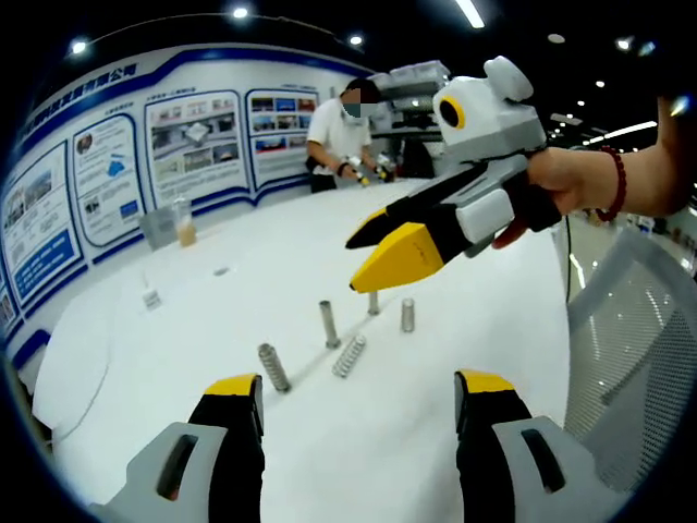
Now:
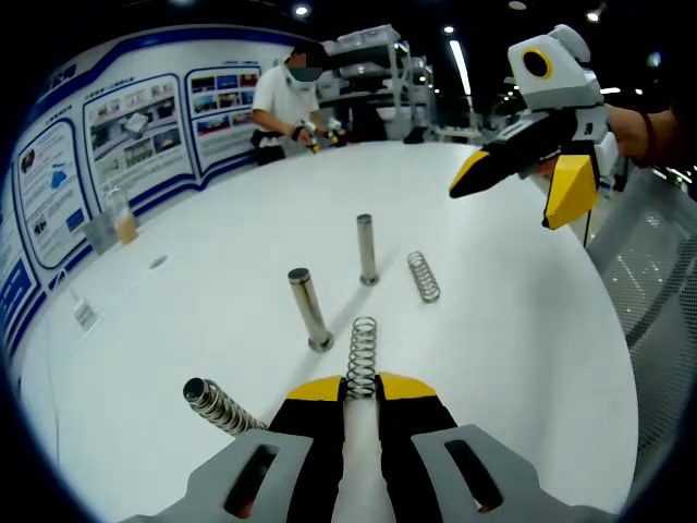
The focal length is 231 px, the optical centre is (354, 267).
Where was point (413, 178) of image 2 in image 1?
hidden
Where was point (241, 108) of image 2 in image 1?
[298, 131]
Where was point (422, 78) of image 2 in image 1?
hidden
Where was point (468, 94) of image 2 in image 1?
hidden
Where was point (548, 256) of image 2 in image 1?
[521, 310]
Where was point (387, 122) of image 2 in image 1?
[435, 159]
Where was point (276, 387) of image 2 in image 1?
[301, 364]
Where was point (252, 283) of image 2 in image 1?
[296, 302]
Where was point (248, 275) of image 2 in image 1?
[295, 296]
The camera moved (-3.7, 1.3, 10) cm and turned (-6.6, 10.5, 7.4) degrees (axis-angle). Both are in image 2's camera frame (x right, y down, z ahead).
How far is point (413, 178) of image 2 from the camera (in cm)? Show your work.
Match in image 1: hidden, so can't triangulate
Depth ≈ 48.0 cm
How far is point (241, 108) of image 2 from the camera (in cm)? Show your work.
Match in image 1: (298, 131)
Lens distortion: too large to triangulate
Depth ≈ 175.9 cm
